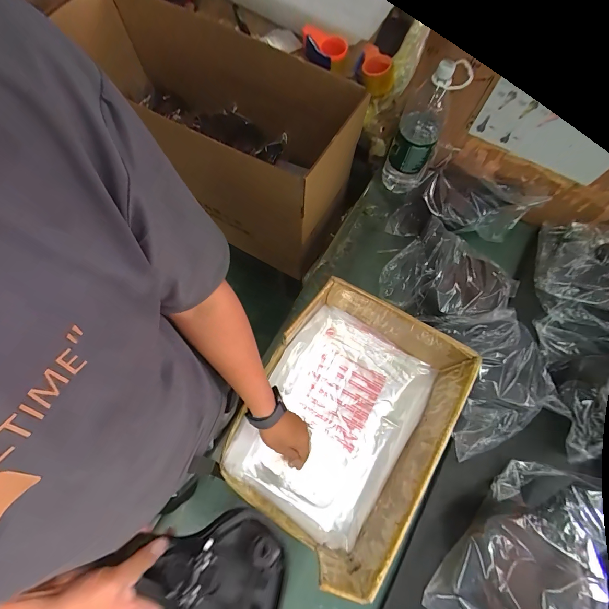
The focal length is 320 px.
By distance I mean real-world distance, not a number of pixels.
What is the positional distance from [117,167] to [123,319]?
102 mm

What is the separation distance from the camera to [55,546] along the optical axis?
0.252m

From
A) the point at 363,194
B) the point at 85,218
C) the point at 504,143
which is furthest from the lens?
the point at 363,194

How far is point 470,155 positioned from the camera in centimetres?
72.4

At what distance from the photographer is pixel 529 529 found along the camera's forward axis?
53.3 centimetres

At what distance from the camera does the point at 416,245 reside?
75.4cm

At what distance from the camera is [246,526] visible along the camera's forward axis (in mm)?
476

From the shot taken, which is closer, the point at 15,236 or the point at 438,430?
the point at 15,236

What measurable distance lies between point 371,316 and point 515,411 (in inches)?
12.46

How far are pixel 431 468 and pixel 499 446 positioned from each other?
0.276 m

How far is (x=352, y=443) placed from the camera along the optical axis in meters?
0.650

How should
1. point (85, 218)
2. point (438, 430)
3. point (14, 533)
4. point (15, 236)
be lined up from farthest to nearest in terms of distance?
point (438, 430) > point (14, 533) > point (85, 218) > point (15, 236)

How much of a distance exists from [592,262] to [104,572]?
3.178 feet

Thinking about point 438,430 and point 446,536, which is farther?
point 446,536

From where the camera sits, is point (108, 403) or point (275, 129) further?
point (275, 129)

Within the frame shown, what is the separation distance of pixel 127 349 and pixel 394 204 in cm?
73.5

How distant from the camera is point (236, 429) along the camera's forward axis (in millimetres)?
617

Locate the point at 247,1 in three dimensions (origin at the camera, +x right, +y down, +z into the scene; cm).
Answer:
(-11.8, -63.2, 67.6)

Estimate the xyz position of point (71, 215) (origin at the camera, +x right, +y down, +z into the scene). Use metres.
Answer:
(-0.127, -0.049, 0.176)

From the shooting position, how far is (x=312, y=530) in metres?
0.595

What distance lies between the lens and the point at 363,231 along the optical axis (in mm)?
841

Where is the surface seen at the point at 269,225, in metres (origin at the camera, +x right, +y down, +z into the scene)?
(-0.094, -0.213, 0.879)

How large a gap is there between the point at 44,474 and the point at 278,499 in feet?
1.638
